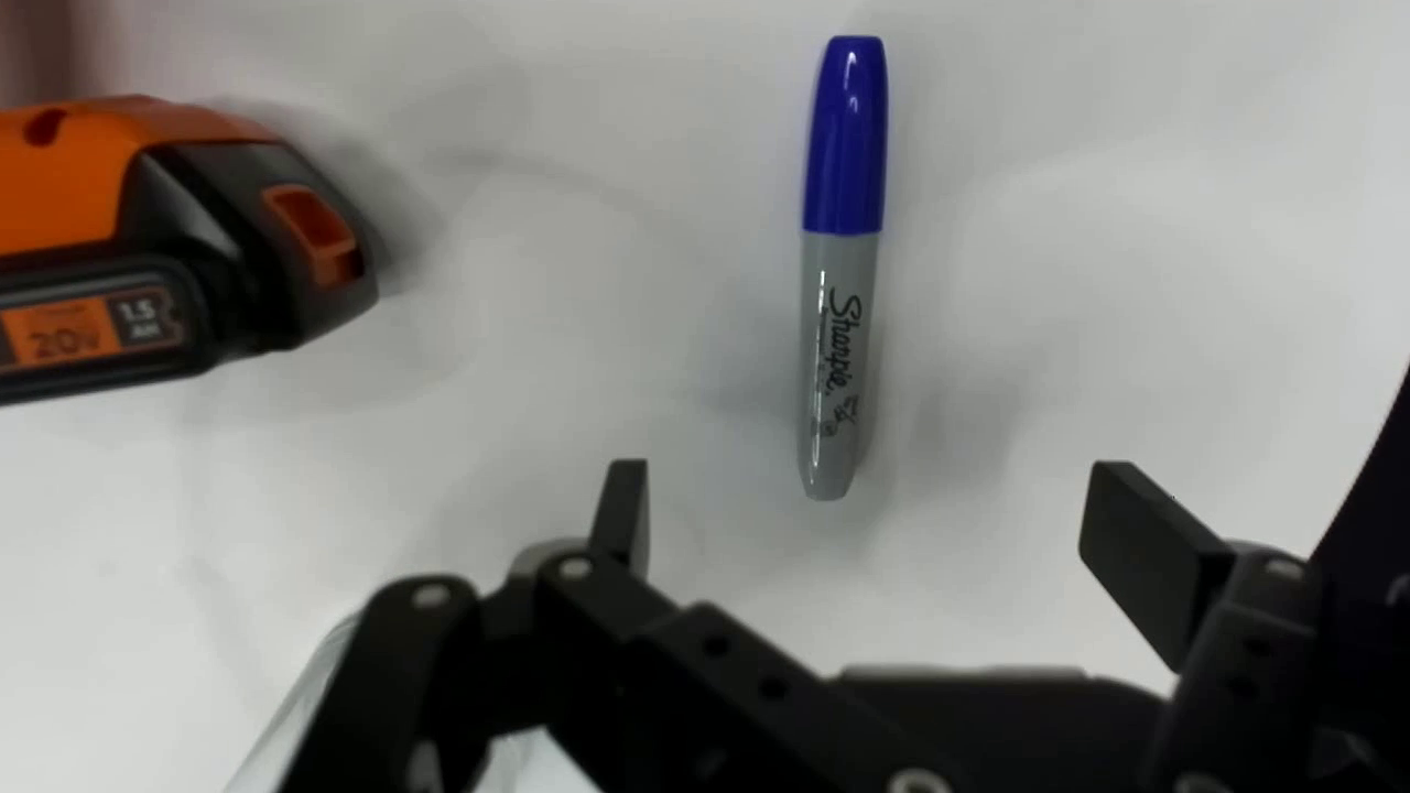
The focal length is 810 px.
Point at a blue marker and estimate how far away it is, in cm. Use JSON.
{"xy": [843, 269], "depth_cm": 21.9}
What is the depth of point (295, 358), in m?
0.237
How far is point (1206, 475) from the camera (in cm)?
26.4
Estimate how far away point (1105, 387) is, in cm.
25.2
